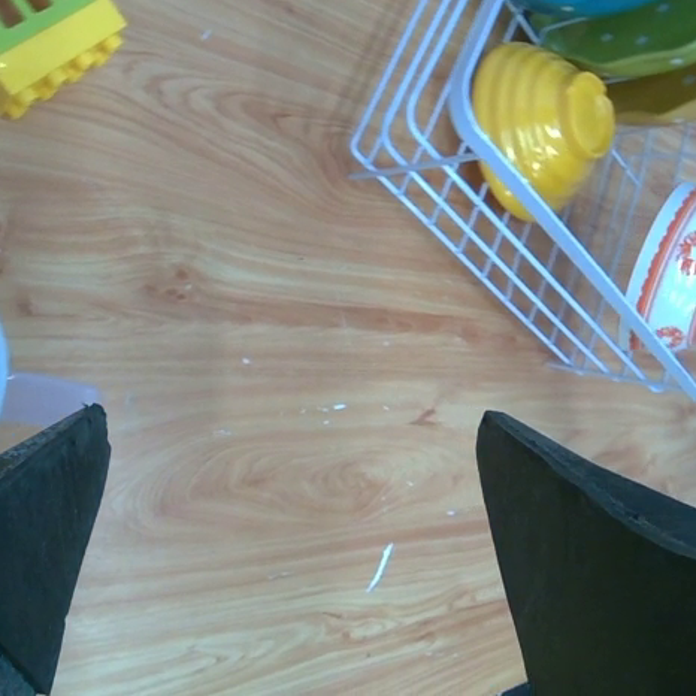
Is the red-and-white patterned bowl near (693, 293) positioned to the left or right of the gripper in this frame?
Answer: That's right.
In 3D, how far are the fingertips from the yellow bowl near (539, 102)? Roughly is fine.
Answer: 35cm in a straight line.
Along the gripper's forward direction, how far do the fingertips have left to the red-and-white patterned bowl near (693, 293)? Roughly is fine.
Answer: Estimated 18cm.
